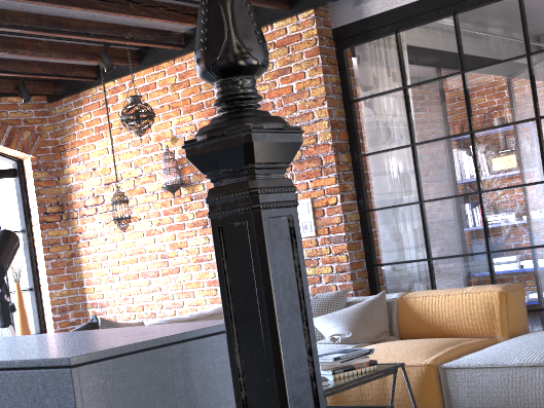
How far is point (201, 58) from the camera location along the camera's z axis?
6.51 ft

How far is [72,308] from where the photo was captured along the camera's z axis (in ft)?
26.0

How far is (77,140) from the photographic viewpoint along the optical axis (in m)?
7.82

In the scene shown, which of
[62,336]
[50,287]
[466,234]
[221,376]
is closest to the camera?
[221,376]

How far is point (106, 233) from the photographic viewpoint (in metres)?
7.64

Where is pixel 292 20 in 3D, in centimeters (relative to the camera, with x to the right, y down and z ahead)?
(14, -125, 628)

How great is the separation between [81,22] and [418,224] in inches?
103

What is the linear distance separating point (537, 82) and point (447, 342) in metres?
1.69

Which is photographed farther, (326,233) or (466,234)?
(326,233)

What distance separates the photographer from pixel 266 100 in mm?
6463

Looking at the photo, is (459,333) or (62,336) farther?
(459,333)

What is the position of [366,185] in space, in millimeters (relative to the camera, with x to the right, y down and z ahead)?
(639, -123, 6204)

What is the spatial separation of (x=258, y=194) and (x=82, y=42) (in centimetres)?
515

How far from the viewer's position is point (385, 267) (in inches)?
242

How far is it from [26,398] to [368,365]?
7.60 feet

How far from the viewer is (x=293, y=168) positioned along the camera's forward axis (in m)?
6.34

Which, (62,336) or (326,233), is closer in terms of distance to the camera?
(62,336)

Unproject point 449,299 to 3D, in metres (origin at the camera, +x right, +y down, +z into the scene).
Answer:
(1.02, 0.55, 5.22)

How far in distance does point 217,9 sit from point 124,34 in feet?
15.1

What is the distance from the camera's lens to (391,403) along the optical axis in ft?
13.7

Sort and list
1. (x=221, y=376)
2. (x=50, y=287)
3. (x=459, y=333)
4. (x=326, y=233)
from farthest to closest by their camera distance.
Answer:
1. (x=50, y=287)
2. (x=326, y=233)
3. (x=459, y=333)
4. (x=221, y=376)

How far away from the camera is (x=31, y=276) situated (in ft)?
26.3

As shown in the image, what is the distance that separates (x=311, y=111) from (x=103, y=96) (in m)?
2.16
